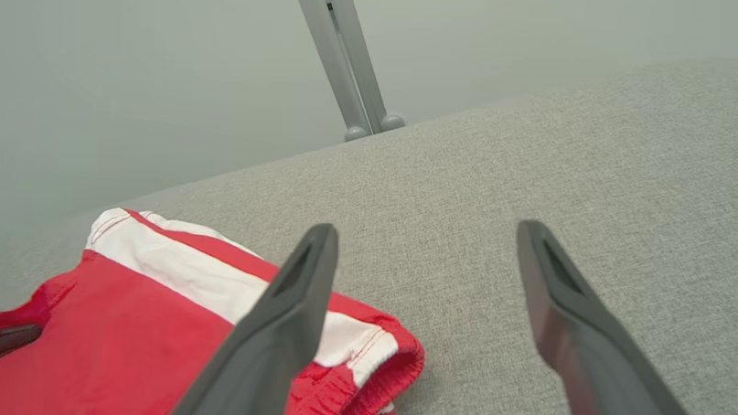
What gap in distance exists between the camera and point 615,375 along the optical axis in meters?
0.066

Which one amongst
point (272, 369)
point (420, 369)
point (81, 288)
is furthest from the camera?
point (81, 288)

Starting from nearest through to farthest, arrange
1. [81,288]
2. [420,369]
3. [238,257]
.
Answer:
[420,369]
[238,257]
[81,288]

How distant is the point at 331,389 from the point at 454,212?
0.524 feet

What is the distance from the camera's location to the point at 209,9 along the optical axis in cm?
66.2

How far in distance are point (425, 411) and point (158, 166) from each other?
0.735 metres

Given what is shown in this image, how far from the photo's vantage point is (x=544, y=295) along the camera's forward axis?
3.29 inches

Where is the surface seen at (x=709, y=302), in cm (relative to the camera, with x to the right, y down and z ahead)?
(16.2, 4.5, 19.9)

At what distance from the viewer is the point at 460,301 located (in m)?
0.242

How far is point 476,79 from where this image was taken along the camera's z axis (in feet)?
2.400

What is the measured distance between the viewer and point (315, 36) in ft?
2.261

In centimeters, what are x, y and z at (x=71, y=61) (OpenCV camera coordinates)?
(-44.3, -21.9, 70.1)

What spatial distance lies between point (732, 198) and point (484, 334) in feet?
0.558

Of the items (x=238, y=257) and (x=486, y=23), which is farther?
(x=486, y=23)

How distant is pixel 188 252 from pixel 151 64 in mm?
517

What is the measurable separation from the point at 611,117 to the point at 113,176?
79.0 cm

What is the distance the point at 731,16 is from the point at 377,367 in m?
0.844

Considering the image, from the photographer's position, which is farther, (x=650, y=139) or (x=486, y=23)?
(x=486, y=23)

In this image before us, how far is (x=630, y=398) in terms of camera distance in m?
0.062

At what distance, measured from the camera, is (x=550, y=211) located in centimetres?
27.7

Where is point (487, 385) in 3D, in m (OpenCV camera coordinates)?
(0.055, 0.081, 0.203)

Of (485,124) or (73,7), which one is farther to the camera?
(73,7)

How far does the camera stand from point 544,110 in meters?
0.396
